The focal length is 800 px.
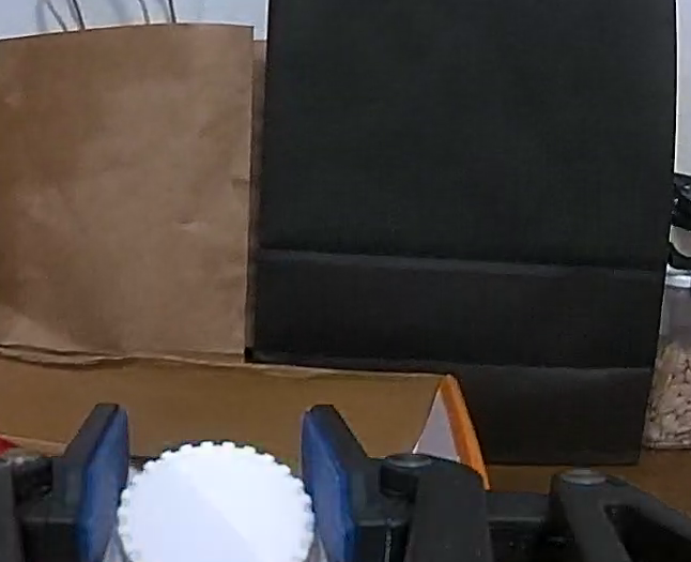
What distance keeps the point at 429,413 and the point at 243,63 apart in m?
0.253

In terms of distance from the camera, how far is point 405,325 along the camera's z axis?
48.0cm

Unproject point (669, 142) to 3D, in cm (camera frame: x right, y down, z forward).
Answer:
(19.9, -8.0, 45.0)

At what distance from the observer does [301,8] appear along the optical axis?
0.449 metres

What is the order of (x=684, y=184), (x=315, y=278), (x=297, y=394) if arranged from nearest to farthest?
(x=297, y=394), (x=315, y=278), (x=684, y=184)

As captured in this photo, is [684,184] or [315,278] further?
[684,184]

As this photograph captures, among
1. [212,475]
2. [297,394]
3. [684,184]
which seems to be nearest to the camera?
[212,475]

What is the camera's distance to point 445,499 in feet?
0.299

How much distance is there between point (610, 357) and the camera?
478 mm

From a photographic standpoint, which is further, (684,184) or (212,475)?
(684,184)

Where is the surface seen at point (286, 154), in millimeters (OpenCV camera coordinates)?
(-34, -74, 463)

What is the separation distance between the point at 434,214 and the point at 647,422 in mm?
207

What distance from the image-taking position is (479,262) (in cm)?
47.2

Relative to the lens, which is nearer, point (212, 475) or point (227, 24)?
point (212, 475)

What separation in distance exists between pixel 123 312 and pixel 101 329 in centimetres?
2.2

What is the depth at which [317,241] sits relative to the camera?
472 millimetres

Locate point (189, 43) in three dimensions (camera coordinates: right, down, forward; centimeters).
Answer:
(-10.0, -15.6, 49.9)

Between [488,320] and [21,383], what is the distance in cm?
28.4

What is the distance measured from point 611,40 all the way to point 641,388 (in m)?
0.214

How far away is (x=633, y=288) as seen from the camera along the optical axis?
47.0cm

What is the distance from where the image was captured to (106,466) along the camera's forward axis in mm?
113

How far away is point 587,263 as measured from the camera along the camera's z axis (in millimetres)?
468

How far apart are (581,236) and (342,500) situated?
1.290ft
